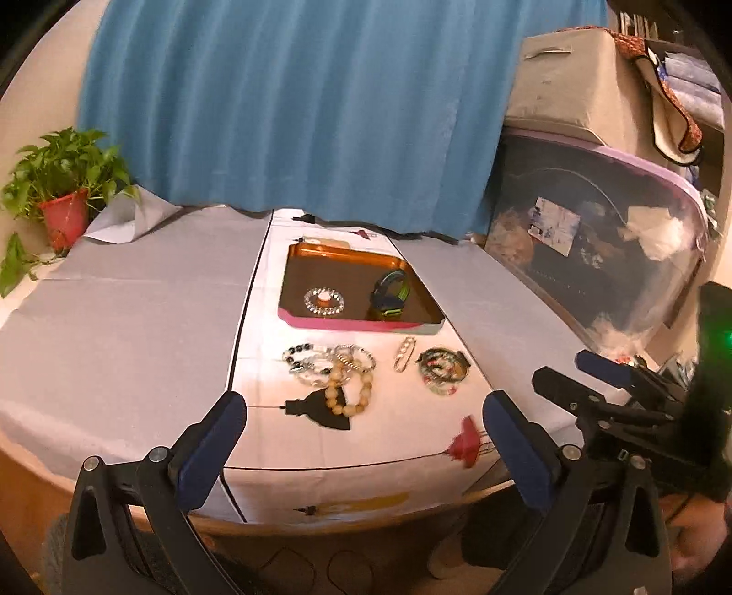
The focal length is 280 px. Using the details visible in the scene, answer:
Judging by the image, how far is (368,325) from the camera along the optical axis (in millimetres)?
383

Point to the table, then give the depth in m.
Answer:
(137, 321), 0.293 m

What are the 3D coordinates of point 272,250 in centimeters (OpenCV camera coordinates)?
(-18.8, -12.5, 55.2)

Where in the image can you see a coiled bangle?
[442, 369]

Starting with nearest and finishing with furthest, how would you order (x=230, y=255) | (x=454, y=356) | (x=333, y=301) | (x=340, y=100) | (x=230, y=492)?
(x=230, y=492) < (x=454, y=356) < (x=333, y=301) < (x=230, y=255) < (x=340, y=100)

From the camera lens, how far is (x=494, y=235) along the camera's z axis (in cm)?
83.3

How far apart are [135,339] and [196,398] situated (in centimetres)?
13.5

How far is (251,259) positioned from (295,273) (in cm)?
9.6

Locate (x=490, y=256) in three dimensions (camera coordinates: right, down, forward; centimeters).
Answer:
(39.7, -17.0, 81.2)

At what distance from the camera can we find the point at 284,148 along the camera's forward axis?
0.62 meters

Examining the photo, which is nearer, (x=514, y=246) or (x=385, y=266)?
(x=385, y=266)

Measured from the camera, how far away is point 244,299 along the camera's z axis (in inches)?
15.42

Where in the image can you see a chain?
[405,355]

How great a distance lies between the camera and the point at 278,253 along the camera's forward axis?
0.55m

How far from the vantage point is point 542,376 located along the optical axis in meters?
0.15

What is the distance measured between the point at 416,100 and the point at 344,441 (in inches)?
28.67

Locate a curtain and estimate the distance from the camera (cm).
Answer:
(293, 105), 55.9 cm

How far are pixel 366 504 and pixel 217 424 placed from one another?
10.22 inches

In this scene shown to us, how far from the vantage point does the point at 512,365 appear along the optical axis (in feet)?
1.27

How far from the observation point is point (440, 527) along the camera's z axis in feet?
1.93

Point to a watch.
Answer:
(389, 293)

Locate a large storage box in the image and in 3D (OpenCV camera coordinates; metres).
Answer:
(595, 256), at (0.515, -0.119, 0.461)

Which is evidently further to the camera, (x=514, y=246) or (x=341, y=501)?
(x=514, y=246)
